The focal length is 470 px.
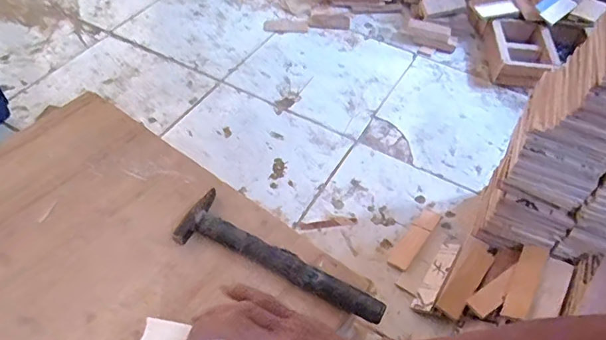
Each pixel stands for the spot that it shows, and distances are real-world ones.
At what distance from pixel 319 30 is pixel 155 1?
0.39 metres

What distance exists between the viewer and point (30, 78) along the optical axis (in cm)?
91.1

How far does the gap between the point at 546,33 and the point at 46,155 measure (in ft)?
3.15

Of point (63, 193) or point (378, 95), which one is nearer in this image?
point (63, 193)

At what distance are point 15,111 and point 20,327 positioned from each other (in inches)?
20.46

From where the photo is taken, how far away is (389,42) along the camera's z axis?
104.0cm

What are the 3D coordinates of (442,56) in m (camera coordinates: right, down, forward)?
(0.299, -0.242, 1.001)

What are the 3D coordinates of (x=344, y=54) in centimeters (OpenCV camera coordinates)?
(8.9, -24.7, 100.1)

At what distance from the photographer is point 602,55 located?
1.574 feet

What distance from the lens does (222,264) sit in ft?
1.74

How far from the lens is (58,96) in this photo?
87.8cm

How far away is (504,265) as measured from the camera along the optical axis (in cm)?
67.3

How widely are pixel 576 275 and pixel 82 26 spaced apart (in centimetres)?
103.8

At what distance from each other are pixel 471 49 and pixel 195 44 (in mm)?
603

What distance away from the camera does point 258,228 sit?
1.853ft

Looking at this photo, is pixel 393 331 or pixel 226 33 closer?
pixel 393 331

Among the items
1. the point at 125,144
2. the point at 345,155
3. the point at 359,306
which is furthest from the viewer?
the point at 345,155

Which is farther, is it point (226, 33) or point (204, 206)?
point (226, 33)

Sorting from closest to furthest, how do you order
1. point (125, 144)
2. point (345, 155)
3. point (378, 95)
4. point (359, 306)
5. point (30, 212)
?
point (359, 306) → point (30, 212) → point (125, 144) → point (345, 155) → point (378, 95)

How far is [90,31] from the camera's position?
1015 millimetres

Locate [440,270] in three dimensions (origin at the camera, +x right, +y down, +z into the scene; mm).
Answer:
(196, 144, 670)

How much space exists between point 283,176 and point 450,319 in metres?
0.34

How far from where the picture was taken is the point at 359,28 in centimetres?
106.7
